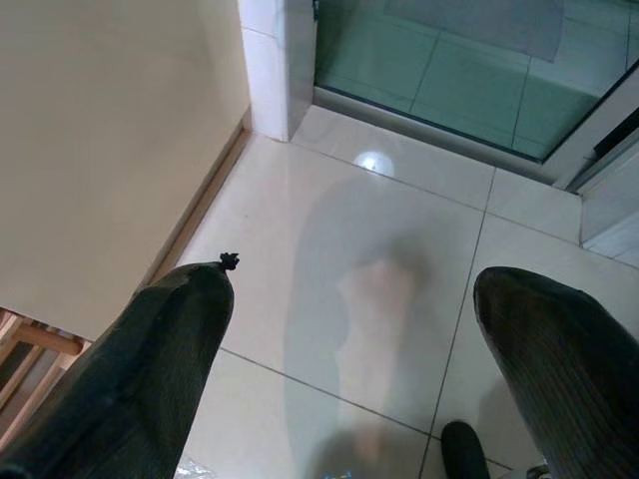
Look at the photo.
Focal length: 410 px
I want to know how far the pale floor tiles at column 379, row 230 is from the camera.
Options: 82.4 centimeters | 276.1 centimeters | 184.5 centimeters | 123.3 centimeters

82.4 centimeters

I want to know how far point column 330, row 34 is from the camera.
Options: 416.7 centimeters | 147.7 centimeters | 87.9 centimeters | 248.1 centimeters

87.9 centimeters

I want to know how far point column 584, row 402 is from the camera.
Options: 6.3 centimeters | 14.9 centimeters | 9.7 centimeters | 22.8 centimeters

6.3 centimeters

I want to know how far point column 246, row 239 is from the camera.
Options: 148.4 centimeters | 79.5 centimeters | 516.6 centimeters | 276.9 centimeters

79.5 centimeters

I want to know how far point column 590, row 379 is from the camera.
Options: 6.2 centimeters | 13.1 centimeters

6.2 centimeters

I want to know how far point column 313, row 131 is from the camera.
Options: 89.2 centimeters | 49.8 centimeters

89.2 centimeters

